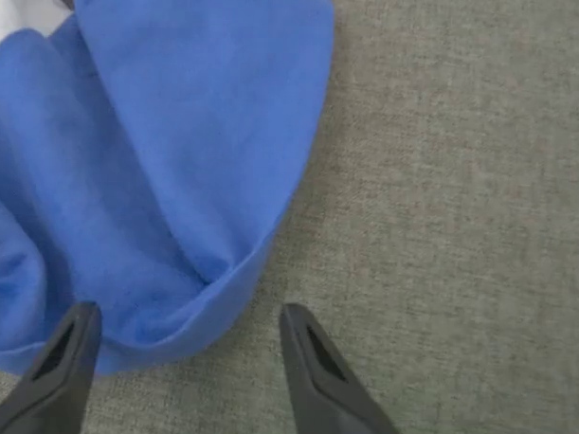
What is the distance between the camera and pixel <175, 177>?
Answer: Approx. 12.1 cm.
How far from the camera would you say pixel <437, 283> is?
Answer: Approx. 13.6 cm.
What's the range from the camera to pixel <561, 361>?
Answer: Approx. 13.3 cm.
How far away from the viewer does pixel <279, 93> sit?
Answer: Approx. 13.5 cm.
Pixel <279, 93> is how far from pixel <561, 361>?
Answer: Approx. 10.2 cm.
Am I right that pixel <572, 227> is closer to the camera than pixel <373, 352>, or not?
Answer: No.
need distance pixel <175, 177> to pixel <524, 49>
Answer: Approx. 12.6 cm.
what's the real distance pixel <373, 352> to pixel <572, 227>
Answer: Approx. 6.8 cm.
